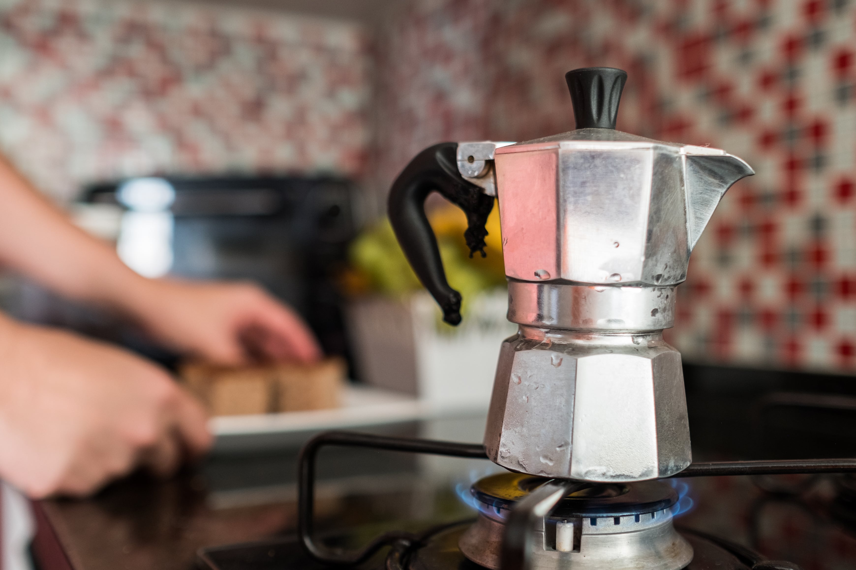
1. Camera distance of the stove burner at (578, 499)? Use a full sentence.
The depth of the stove burner at (578, 499) is 42 cm.
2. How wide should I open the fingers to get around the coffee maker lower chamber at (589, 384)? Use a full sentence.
The estimated width of the coffee maker lower chamber at (589, 384) is 8 cm.
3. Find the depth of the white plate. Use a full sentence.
From the viewpoint of this photo, the white plate is 82 cm away.
